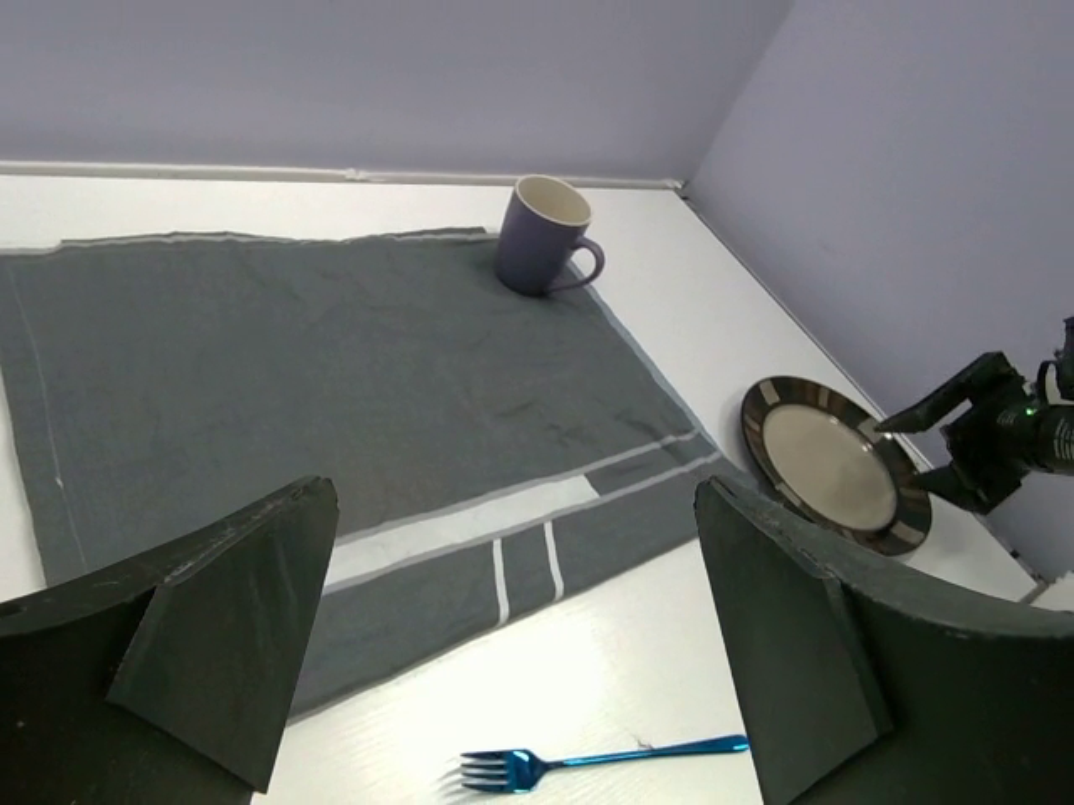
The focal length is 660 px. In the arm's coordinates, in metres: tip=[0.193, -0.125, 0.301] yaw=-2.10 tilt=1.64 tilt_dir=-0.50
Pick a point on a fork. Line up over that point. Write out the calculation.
Fork: at (509, 770)
Spot straight below the gripper: (348, 792)
Error right in the image ≈ 0.091 m
Error up in the image ≈ 0.019 m
Image right, in the arm's axes = (cos(yaw), sin(yaw)) = (cos(-2.10), sin(-2.10)) = (-0.505, -0.863)
Image up, in the arm's axes = (-sin(yaw), cos(yaw)) = (0.863, -0.505)
Move = error right × image right + error up × image up = 0.091 × (-0.505, -0.863) + 0.019 × (0.863, -0.505) = (-0.030, -0.088) m
New position = tip + move = (0.193, -0.125) + (-0.030, -0.088) = (0.163, -0.213) m
Length of the move = √((-0.030)² + (-0.088)²) = 0.093 m
Lined up already (within 0.02 m)? 0.093 ≥ 0.02, so no
